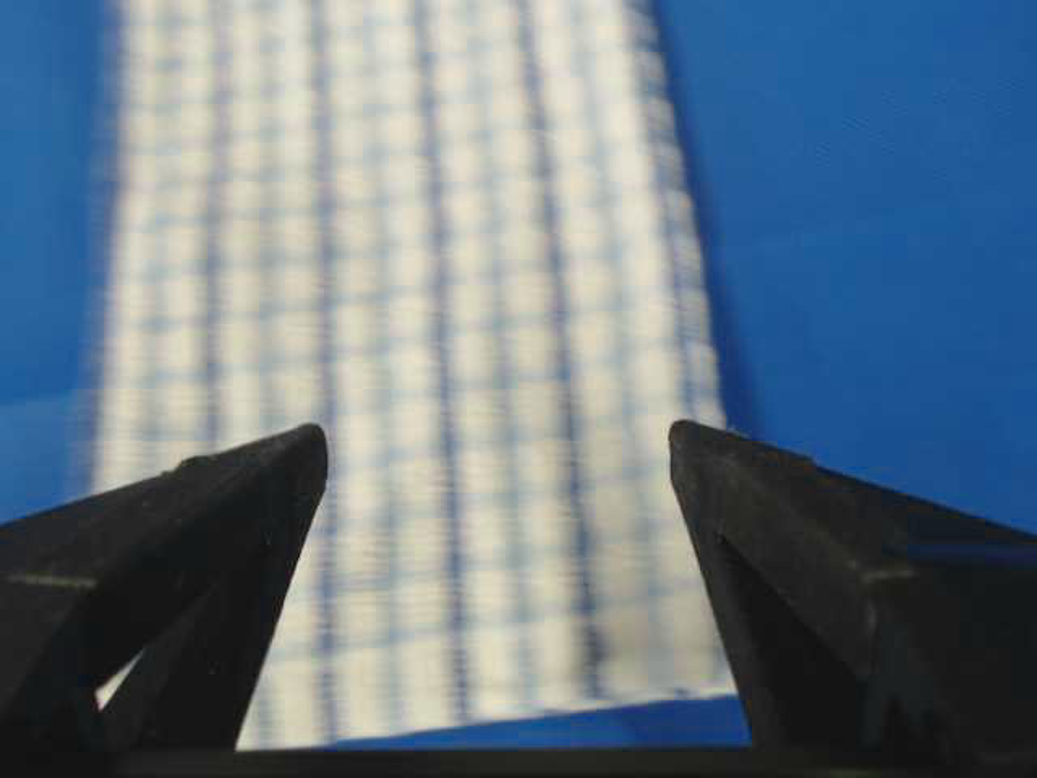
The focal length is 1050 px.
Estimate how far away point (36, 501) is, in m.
0.231
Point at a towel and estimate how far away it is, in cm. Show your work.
Position in the image: (407, 373)
Opposite edges: (103, 376), (717, 361)
Apparent size = sqrt((717 - 103)**2 + (376 - 361)**2) = 614 px
Actual size ~ 13.8 cm
Depth = focal length * actual size / apparent size = 1050 * 13.8 / 614 = 23.6 cm
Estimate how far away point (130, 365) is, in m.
0.241
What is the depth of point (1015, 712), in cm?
7.0
